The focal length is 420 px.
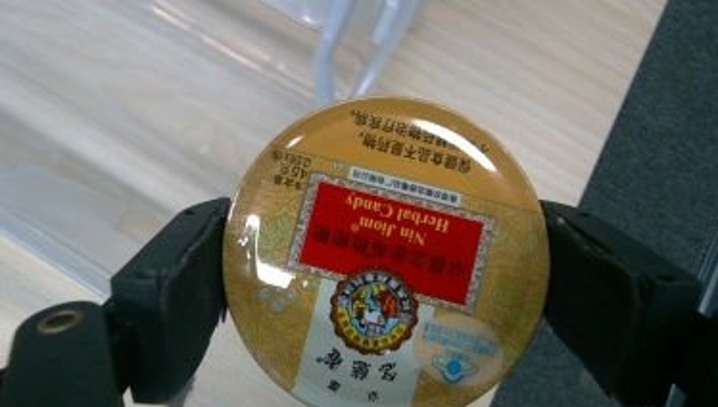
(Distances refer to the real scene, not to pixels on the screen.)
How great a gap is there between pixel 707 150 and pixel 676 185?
125 mm

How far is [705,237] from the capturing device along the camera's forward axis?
97.7 centimetres

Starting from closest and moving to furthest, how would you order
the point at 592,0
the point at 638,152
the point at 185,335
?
the point at 185,335 < the point at 592,0 < the point at 638,152

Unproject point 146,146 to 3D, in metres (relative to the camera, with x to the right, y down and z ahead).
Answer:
(-0.132, -0.035, 0.254)

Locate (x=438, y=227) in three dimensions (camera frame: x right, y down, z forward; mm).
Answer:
(15, 4, 78)

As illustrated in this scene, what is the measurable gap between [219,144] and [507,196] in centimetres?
21.7

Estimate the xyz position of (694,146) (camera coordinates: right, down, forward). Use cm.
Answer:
(79.9, -13.6, 101.6)

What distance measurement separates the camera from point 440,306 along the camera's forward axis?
7.7cm

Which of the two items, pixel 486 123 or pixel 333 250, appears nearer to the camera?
pixel 333 250

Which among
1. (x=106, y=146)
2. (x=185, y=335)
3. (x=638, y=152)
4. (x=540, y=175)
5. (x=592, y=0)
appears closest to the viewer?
(x=185, y=335)

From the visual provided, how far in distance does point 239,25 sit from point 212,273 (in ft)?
0.797

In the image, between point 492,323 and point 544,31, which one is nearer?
point 492,323

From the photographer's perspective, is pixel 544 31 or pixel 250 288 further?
pixel 544 31

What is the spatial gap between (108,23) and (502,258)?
297mm

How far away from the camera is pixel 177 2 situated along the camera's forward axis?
273 mm

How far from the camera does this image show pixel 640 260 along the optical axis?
6.7cm

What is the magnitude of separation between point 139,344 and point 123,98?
0.801 ft

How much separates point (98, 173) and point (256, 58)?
0.122 metres

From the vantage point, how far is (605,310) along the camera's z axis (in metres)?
0.069

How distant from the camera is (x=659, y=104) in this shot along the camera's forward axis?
102.7cm

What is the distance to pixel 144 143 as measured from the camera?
254 mm

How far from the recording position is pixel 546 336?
0.941 m

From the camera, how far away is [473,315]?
0.252 feet
